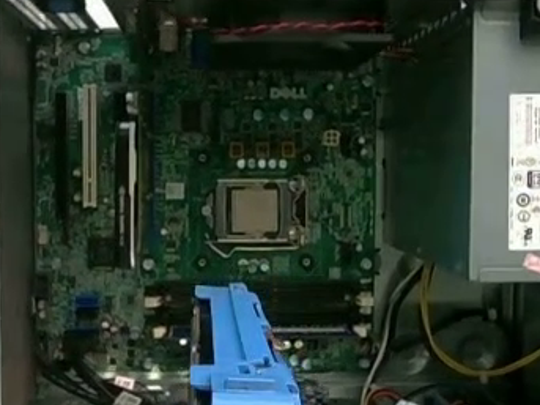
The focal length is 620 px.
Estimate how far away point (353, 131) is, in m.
0.447
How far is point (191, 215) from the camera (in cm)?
44.7
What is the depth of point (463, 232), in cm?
31.6
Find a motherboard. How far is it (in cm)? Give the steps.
Position in the image: (188, 170)
Opposite edges: (35, 201), (375, 201)
Apparent size = 375 - 35 = 340 px
Physical size ~ 24.4 cm
Depth = focal length * physical size / apparent size = 620 * 24.4 / 340 = 44.5 cm
